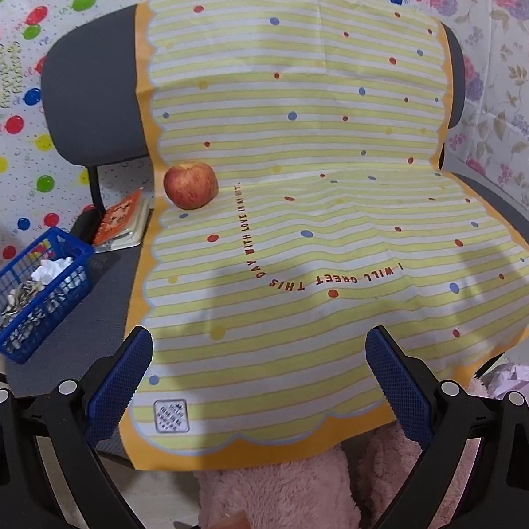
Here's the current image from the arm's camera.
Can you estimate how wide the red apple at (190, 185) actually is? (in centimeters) 7.8
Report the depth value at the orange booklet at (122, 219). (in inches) 14.1
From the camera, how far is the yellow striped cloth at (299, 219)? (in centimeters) 34.2
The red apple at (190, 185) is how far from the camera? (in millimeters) 368
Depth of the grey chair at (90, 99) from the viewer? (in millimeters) 321
